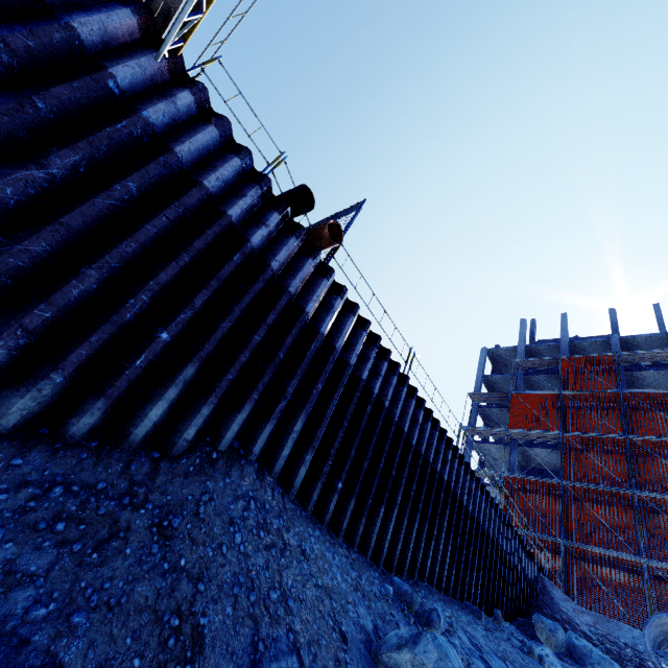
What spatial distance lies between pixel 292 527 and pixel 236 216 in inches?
180

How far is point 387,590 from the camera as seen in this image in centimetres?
562

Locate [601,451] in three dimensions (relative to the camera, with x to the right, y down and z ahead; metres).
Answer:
(21.07, 9.24, 26.28)

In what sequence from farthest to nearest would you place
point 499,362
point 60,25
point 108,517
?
point 499,362
point 60,25
point 108,517

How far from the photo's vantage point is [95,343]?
3.54 meters

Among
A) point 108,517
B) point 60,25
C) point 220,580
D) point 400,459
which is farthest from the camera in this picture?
point 400,459

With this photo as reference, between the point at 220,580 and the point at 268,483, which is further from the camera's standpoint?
the point at 268,483

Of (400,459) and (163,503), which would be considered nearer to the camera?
(163,503)

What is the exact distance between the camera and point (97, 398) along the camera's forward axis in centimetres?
351

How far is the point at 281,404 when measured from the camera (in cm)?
528

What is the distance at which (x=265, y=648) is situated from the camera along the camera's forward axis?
9.55 feet

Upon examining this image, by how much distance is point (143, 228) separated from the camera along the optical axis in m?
4.05

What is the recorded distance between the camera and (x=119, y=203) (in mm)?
3930

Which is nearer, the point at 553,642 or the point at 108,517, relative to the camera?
the point at 108,517

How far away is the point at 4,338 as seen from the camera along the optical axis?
9.92ft

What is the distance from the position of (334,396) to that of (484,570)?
8.97 meters

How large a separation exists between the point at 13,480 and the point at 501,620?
11672mm

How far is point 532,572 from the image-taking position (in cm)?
1416

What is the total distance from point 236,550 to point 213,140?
17.8ft

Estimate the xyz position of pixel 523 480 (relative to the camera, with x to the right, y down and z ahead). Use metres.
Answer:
(14.67, 11.35, 25.86)

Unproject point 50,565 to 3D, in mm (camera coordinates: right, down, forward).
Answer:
(-2007, 1637, 2365)

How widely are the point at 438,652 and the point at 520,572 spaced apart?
13118 millimetres

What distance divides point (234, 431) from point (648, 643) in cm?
1647
